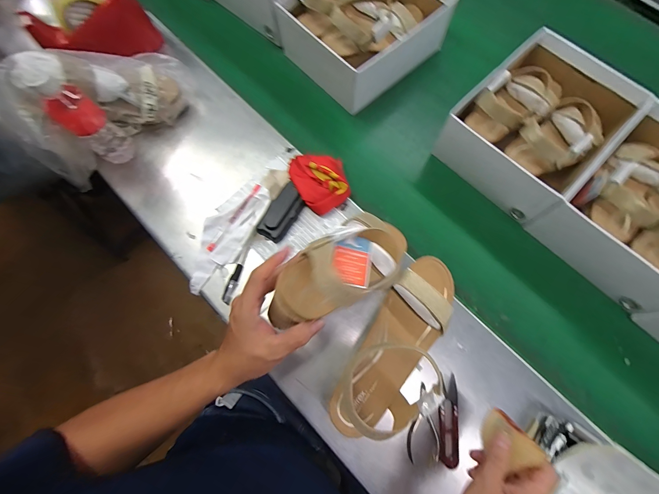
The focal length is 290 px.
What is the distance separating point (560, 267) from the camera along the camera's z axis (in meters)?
0.498

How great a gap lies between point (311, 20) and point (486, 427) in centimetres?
70.8

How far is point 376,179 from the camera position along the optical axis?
0.546m

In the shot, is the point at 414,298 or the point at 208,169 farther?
the point at 208,169

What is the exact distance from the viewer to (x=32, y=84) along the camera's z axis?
1.332 ft

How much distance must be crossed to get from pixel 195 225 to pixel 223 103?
26.0cm

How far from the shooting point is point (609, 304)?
0.474m

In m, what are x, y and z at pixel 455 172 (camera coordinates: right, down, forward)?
(0.225, -0.133, 0.524)

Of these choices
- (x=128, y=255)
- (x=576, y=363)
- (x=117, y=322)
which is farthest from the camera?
(x=117, y=322)

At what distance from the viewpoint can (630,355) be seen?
0.452 m

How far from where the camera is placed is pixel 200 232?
51.3 cm

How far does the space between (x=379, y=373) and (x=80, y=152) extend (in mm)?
613

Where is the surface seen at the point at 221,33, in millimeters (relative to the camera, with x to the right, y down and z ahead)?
(-230, -457, 640)

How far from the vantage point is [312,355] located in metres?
0.479

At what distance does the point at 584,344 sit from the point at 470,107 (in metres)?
0.429

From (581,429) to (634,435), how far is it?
105 mm

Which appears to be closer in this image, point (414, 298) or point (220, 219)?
point (414, 298)

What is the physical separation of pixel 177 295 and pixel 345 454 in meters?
1.563

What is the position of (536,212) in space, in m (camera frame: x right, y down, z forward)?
(0.337, -0.056, 0.474)

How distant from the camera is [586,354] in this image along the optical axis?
460mm

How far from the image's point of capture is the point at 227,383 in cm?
30.0

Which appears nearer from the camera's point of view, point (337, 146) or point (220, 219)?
point (220, 219)

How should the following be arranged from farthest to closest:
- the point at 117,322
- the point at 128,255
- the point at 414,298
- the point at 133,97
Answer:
the point at 117,322 > the point at 128,255 > the point at 133,97 > the point at 414,298
